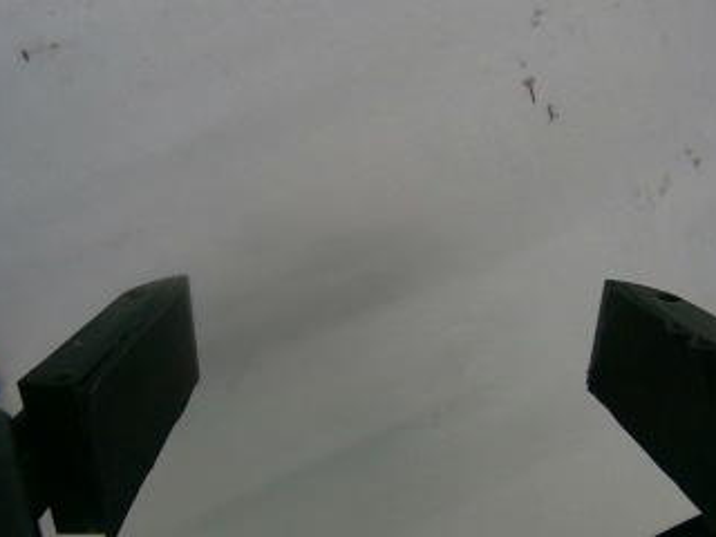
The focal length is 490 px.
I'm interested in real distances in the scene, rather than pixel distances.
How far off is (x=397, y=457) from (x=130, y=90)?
136mm

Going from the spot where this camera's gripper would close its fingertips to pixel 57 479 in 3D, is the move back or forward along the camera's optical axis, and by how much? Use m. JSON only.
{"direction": "back", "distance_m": 0.052}

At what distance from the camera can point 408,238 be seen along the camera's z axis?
0.15m

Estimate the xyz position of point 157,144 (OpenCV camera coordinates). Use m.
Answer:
(-0.057, -0.035, 0.134)

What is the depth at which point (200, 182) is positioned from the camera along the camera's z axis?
137 mm

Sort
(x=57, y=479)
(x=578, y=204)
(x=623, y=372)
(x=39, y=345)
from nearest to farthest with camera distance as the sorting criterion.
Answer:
(x=57, y=479) → (x=623, y=372) → (x=39, y=345) → (x=578, y=204)

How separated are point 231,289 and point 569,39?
12.7 centimetres

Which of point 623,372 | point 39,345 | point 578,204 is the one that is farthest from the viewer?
point 578,204

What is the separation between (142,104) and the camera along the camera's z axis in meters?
0.13

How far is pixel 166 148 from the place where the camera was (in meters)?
0.14

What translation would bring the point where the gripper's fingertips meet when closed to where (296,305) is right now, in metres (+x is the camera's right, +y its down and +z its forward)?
(-0.025, 0.005, 0.033)

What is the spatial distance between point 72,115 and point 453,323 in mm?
126

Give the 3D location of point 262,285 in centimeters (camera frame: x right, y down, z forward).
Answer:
(-2.8, 0.5, 14.4)

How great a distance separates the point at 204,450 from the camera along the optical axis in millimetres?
147

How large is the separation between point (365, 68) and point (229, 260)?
69 mm

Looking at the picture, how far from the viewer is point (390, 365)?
0.501 feet

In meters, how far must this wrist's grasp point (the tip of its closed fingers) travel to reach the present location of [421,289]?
0.04

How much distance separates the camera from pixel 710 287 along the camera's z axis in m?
0.17

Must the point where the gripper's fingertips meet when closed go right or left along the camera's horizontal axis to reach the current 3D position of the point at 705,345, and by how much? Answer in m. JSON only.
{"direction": "right", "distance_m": 0.041}

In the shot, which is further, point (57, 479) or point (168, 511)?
point (168, 511)

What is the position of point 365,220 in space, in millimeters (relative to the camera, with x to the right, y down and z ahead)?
(2, -14, 146)

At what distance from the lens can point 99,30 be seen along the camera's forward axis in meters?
0.13

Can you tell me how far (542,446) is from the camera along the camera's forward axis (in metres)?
0.17

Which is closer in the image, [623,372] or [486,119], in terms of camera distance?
[623,372]

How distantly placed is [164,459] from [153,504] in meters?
0.01

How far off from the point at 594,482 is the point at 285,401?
0.11 m

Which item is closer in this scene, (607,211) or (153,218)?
(153,218)
